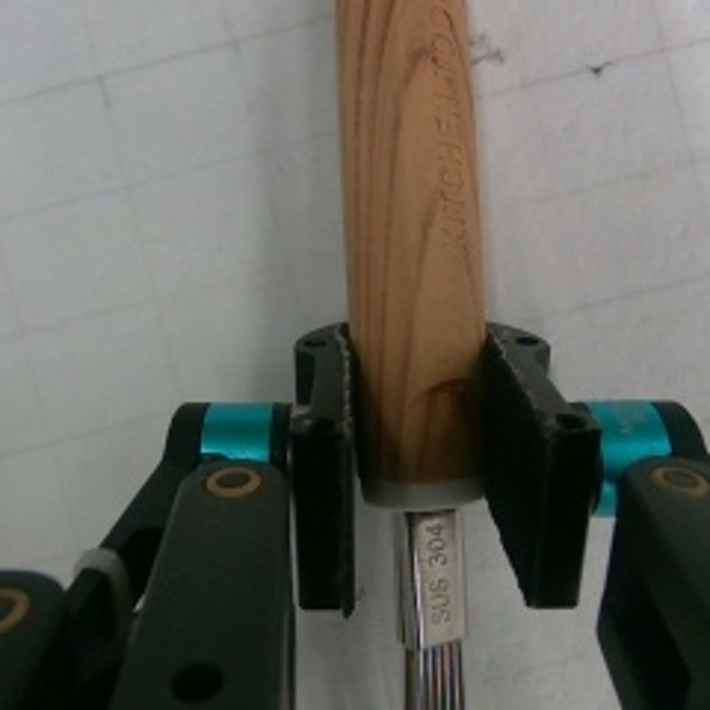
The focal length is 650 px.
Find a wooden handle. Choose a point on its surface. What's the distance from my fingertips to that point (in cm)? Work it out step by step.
Where the fingertips would meet: at (399, 391), depth ≈ 11.2 cm
Wooden handle: at (406, 122), depth ≈ 8.1 cm
Forward = object depth − fingertip depth = 8.1 − 11.2 = -3.1 cm
Right of the fingertips ≈ -0.1 cm
Down from the fingertips ≈ -3.6 cm
Straight-line distance = √(forward² + right² + down²) = √((-3.1)² + (-0.1)² + (-3.6)²) = 4.8 cm
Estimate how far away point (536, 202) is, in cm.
11.0
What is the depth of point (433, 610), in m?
0.084
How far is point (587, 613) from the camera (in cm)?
11.1
